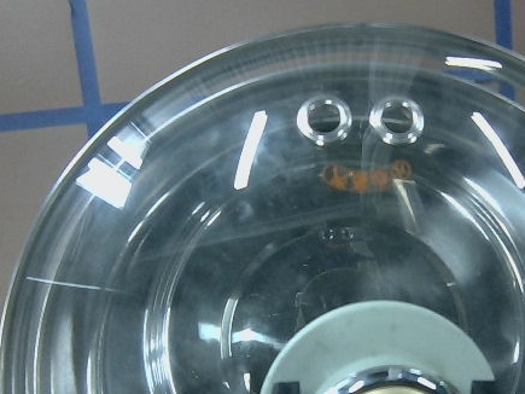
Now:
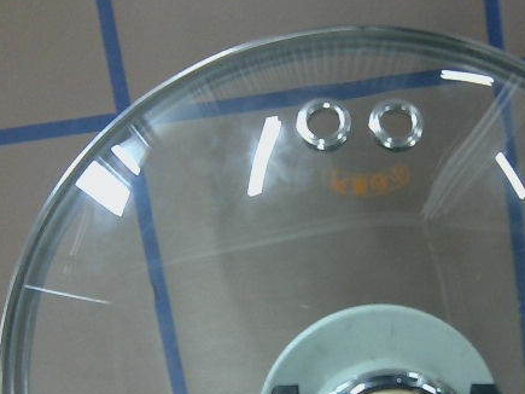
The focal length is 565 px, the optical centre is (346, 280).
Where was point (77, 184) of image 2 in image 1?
moved
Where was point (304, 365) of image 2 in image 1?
moved
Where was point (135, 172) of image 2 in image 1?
moved
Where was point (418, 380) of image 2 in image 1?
moved
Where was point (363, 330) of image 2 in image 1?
moved
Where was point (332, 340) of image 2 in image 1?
moved
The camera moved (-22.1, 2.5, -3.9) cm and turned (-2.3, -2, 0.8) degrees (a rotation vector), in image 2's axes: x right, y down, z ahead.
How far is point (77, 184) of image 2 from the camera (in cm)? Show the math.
In image 1: it moved, so can't triangulate
Depth by eye ≈ 18.8 cm
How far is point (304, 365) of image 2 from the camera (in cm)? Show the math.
In image 1: it moved, so can't triangulate
Depth by eye ≈ 15.2 cm
